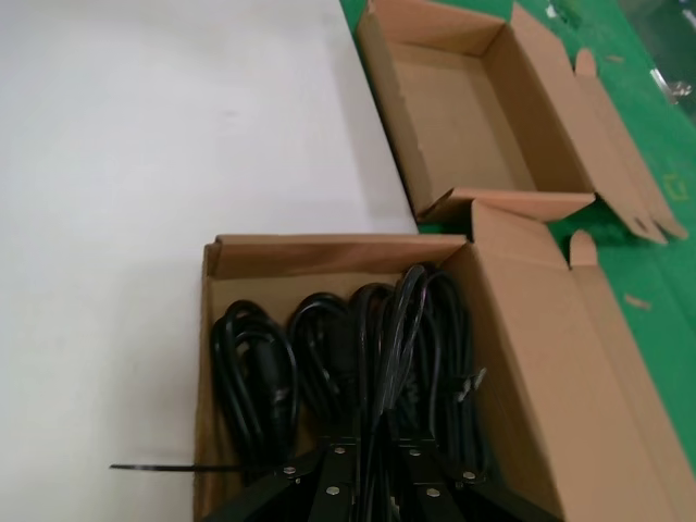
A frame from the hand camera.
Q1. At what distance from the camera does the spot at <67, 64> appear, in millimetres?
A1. 308 millimetres

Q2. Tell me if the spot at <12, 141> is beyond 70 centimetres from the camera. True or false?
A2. False

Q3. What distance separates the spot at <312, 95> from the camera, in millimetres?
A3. 392 millimetres

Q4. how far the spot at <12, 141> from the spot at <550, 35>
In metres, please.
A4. 0.620 metres

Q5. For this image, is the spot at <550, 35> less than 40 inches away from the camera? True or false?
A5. True

